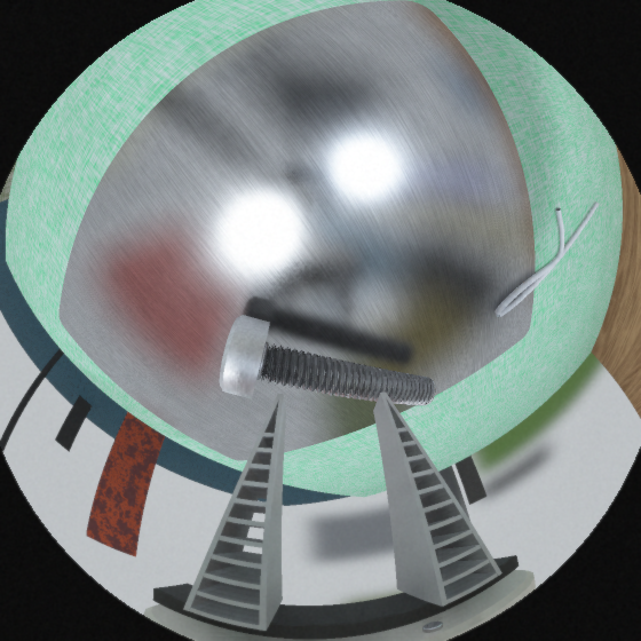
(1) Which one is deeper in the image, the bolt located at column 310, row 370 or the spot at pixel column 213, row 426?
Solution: The spot at pixel column 213, row 426 sits farther back.
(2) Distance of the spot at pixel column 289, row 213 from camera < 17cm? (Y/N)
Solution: Y
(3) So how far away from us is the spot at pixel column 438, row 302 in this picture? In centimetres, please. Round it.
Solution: Close to 11cm.
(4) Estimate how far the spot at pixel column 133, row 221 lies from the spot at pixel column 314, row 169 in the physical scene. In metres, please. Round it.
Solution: ~0.09m
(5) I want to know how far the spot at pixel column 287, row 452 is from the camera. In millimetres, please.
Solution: Depth: 205mm.
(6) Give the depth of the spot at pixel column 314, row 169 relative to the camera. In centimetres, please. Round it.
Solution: The camera is 7cm from the spot at pixel column 314, row 169.
